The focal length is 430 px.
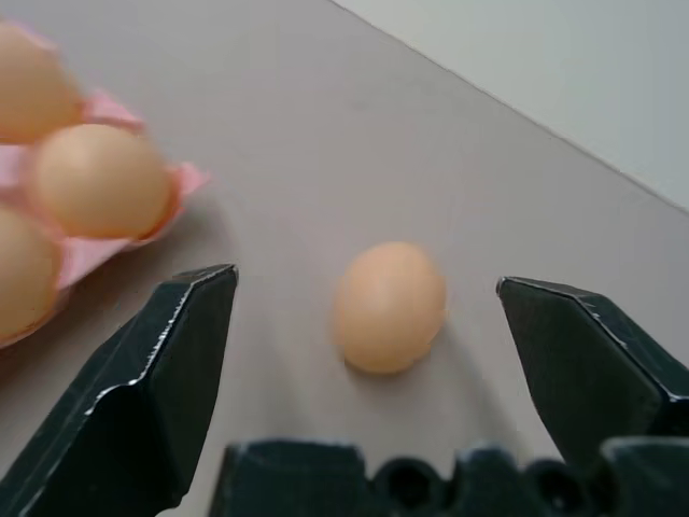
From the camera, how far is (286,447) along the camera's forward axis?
0.053m

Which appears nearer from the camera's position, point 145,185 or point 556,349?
point 556,349

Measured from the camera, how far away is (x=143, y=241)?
0.144 meters

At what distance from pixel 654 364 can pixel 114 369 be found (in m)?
0.076

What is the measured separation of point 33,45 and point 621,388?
0.647ft

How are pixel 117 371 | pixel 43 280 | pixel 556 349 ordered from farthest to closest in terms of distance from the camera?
1. pixel 43 280
2. pixel 556 349
3. pixel 117 371

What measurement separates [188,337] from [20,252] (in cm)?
8.1

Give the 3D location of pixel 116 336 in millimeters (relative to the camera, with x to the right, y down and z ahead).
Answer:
(-33, 12, 63)

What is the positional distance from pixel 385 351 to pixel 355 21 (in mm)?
238

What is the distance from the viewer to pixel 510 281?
9.8cm

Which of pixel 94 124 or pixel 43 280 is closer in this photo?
pixel 43 280

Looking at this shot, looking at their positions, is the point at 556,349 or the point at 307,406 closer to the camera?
the point at 556,349

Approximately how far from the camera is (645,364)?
2.38 inches

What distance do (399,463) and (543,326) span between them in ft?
0.139

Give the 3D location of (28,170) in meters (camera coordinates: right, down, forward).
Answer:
(-0.102, -0.028, 0.138)

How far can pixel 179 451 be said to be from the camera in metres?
0.064

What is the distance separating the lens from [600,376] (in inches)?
2.63

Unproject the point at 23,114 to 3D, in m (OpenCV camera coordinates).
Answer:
(-0.109, -0.049, 0.145)

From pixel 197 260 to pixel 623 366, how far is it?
0.442 feet

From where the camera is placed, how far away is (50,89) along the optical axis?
0.487ft

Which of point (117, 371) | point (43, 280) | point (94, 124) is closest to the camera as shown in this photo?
point (117, 371)

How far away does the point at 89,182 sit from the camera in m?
0.132

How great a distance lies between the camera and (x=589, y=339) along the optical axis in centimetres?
6.9
